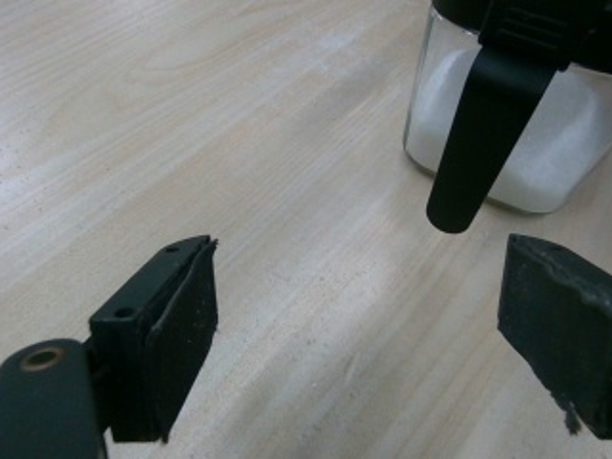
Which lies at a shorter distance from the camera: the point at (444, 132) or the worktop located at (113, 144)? The point at (444, 132)
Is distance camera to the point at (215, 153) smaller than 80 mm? Nope
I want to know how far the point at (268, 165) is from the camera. 181 mm
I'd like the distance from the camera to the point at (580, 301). 71 mm
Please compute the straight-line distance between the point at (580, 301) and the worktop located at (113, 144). 187 mm
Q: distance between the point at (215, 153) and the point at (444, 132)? 98 mm
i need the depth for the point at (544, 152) 136 mm
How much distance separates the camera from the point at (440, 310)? 142 mm
